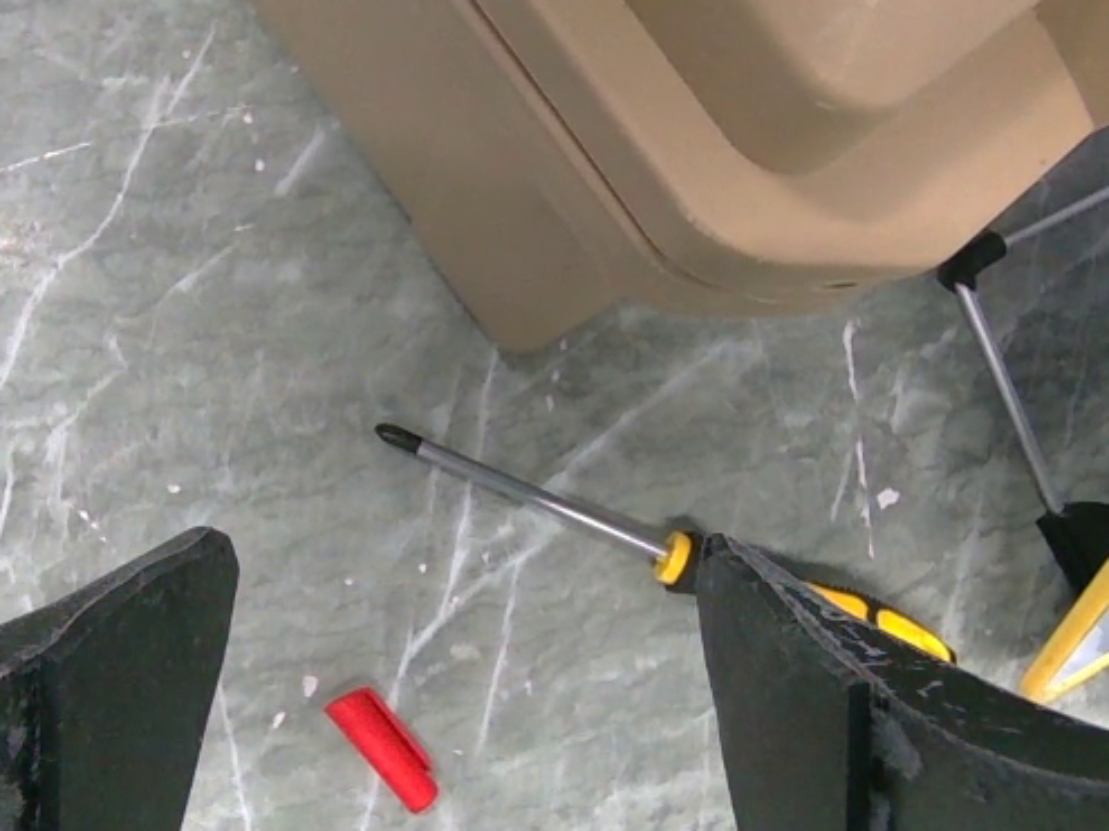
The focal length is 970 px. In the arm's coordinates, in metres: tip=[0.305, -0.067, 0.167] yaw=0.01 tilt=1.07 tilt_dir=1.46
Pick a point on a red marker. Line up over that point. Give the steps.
Red marker: pixel (361, 715)
Where the gripper would land: (374, 577)
Gap right in the picture ≈ -0.003 m
Gap up in the picture ≈ -0.041 m
Picture right, in the arm's axes = (cos(yaw), sin(yaw)) = (cos(0.01), sin(0.01)) = (1.000, 0.010)
Picture up, in the arm's axes = (-sin(yaw), cos(yaw)) = (-0.010, 1.000)
Move = gap right × picture right + gap up × picture up = -0.003 × (1.000, 0.010) + (-0.041) × (-0.010, 1.000) = (-0.003, -0.041) m
Target = tip + move = (0.305, -0.067) + (-0.003, -0.041) = (0.302, -0.108) m
Length of the move = √((-0.003)² + (-0.041)²) = 0.041 m
Already lined up (within 0.02 m)? 0.041 ≥ 0.02, so no
